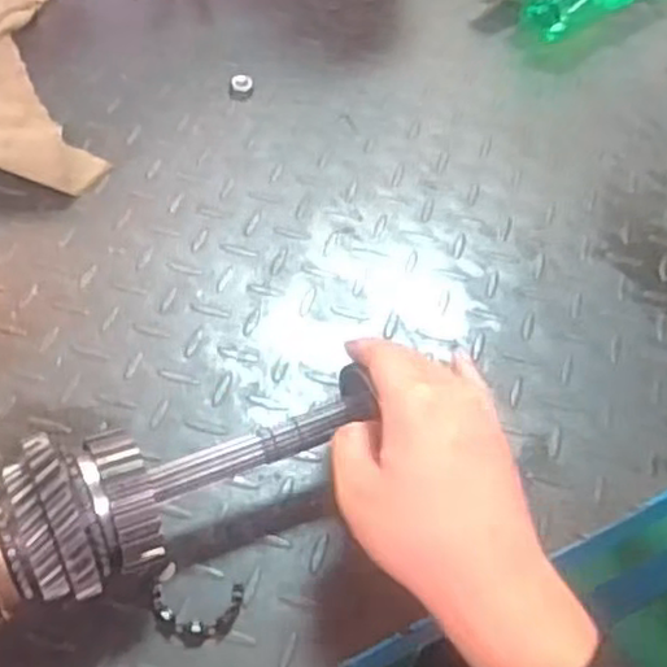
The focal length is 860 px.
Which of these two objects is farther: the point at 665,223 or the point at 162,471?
the point at 665,223

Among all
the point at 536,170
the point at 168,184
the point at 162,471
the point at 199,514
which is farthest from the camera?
the point at 536,170

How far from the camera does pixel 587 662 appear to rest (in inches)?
13.64

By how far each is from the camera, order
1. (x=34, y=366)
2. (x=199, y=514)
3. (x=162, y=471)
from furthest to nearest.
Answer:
(x=34, y=366) → (x=199, y=514) → (x=162, y=471)

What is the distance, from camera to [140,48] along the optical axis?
2.355 ft

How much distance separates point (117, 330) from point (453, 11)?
462mm

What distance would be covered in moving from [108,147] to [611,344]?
37.5 cm

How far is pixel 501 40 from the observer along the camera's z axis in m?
0.780

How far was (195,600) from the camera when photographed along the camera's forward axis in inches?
16.65

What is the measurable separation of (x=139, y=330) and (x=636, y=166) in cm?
41.1

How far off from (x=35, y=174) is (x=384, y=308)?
249 mm

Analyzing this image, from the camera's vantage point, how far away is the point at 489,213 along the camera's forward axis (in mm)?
631

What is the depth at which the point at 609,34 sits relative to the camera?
0.797 m

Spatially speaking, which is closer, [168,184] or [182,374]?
[182,374]

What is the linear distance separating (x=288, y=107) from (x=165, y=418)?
0.299 metres

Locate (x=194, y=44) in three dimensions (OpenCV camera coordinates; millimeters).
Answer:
(-118, -243, 731)

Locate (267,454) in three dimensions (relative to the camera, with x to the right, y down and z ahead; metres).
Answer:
(-0.033, 0.062, 0.434)

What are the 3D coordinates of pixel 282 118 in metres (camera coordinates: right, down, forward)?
(-0.040, -0.165, 0.671)

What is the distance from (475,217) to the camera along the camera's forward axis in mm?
628

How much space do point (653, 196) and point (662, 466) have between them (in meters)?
0.243

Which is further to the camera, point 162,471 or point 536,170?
point 536,170

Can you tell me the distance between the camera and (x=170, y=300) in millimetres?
543

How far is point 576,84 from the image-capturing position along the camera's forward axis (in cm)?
75.1
